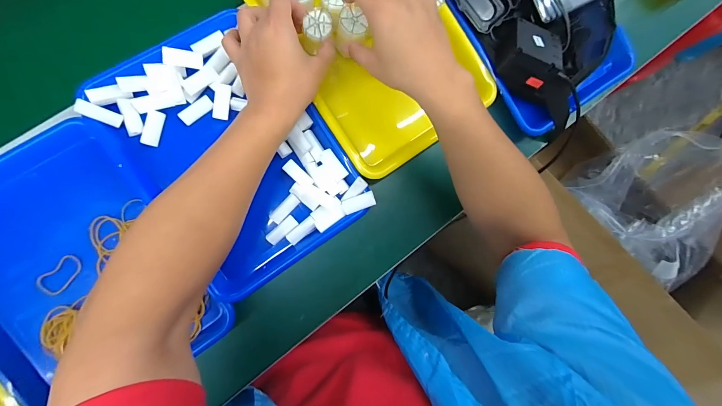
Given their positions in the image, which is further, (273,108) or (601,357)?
(273,108)

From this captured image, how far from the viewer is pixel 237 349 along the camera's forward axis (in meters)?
0.453

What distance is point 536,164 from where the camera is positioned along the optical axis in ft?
1.791

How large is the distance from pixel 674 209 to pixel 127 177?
2.953 feet

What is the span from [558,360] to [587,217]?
1.389ft

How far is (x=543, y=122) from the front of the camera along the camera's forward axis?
0.489m

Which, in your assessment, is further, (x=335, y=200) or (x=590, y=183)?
(x=590, y=183)

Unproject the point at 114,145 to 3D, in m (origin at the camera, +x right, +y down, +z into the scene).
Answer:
(-0.322, -0.075, 0.398)

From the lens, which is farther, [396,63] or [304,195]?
[304,195]

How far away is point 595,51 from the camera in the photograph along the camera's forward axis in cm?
48.8

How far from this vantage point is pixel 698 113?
1.284 m

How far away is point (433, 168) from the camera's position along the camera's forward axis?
0.484 meters

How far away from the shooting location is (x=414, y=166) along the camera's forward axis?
0.486 m

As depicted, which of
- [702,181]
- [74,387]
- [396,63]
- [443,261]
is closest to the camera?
[74,387]

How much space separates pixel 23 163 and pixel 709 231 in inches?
39.93

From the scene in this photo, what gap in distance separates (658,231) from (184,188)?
2.311ft

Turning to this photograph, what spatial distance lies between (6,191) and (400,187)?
513 mm

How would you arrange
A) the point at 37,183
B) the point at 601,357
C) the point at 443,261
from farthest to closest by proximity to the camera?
the point at 443,261 > the point at 37,183 > the point at 601,357

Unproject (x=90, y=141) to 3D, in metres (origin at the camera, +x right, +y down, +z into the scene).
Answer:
(-0.345, -0.078, 0.388)

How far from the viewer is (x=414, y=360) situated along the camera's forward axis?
0.321 meters

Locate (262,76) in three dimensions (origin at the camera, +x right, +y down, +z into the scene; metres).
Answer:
(-0.109, -0.141, 0.339)

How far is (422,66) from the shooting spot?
0.313m

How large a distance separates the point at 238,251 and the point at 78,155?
9.23 inches
